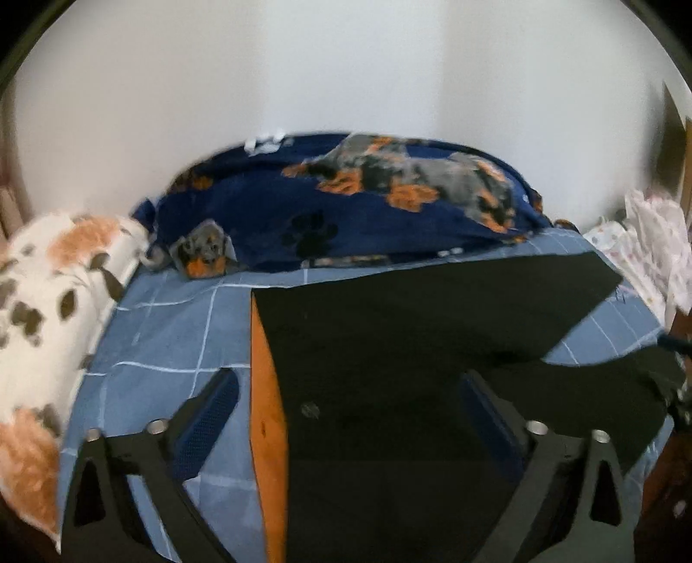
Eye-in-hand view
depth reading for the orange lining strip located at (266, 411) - 20 centimeters.
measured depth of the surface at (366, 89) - 37 centimeters.
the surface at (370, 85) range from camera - 36 centimeters.
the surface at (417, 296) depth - 30 centimeters.
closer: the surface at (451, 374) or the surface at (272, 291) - The surface at (451, 374).
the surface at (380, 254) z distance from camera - 35 centimeters.
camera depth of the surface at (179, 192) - 35 centimeters.
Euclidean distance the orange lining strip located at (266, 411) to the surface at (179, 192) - 37 centimeters.
